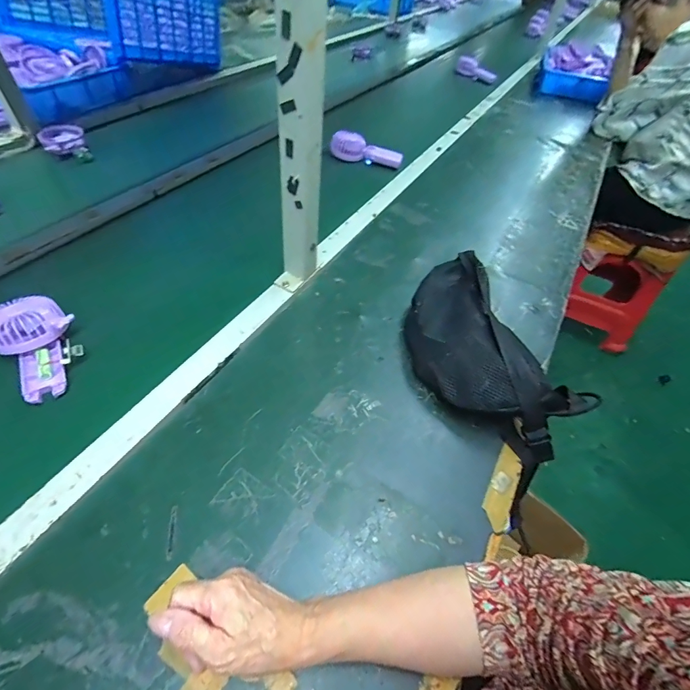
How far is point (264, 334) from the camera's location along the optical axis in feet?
1.856

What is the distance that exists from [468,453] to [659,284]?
155.7 centimetres

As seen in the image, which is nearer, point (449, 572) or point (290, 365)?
point (449, 572)

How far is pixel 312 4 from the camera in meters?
0.374

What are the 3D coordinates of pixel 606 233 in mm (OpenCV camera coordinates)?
(969, -412, 1396)

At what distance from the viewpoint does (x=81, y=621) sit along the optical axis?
0.334m

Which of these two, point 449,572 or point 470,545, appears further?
point 470,545

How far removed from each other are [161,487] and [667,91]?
5.322ft

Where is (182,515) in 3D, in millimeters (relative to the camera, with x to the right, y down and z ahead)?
(-172, 181, 400)

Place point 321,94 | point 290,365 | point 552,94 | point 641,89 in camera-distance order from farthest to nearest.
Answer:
1. point 552,94
2. point 641,89
3. point 290,365
4. point 321,94

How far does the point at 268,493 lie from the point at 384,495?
0.130 meters

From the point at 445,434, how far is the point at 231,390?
28.3cm

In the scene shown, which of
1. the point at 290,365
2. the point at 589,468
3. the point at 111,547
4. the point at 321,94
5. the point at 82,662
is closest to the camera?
the point at 82,662

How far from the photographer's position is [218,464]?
43.5 cm

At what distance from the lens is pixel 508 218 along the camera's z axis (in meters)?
0.840

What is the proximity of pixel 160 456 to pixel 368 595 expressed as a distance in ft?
0.891

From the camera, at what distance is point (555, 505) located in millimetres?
1400

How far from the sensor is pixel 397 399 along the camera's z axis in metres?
0.509

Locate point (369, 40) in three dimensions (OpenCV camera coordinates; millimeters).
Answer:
(118, -1460, 1808)

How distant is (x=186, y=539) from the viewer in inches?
15.17

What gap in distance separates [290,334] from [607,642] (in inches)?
18.28

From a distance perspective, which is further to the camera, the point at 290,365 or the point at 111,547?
the point at 290,365

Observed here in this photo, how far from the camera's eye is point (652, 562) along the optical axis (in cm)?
126.6
